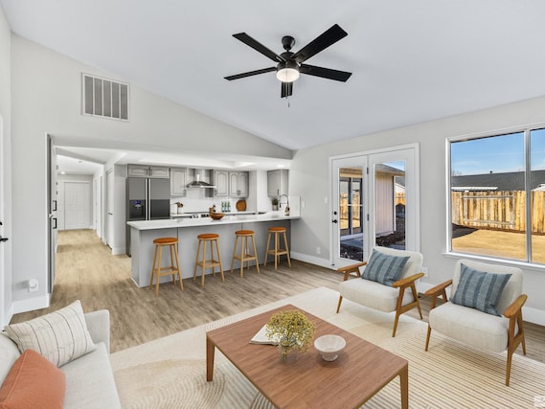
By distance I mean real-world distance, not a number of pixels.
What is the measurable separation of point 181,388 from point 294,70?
8.58 feet

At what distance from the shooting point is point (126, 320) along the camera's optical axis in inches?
126

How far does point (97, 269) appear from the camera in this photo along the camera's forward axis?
5357 mm

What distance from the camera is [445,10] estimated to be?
214cm

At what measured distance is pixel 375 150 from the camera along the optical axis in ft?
14.8

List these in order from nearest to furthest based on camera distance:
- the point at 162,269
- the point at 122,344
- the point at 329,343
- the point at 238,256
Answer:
the point at 329,343 → the point at 122,344 → the point at 162,269 → the point at 238,256

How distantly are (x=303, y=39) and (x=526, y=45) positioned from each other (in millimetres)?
1885

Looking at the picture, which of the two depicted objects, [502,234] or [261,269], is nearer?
[502,234]

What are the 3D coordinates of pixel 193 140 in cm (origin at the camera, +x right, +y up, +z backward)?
(-131, 107, -473)

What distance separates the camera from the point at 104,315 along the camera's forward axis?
6.55 feet

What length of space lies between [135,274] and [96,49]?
3.20 metres

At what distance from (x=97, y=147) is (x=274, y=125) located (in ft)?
9.27

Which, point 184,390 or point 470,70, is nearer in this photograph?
point 184,390

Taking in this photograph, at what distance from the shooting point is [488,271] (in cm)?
260

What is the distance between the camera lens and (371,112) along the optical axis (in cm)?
391

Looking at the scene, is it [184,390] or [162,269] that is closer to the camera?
[184,390]

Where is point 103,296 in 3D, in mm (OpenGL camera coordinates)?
(-2341, -1277, -3950)

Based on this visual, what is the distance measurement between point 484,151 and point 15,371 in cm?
456

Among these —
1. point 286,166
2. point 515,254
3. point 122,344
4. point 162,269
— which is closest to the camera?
point 122,344

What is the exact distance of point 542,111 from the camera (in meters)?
2.95

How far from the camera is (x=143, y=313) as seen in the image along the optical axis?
3379 mm

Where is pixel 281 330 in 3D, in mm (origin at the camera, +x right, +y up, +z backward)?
(52, -753, -1684)

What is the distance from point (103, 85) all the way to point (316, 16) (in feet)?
10.3
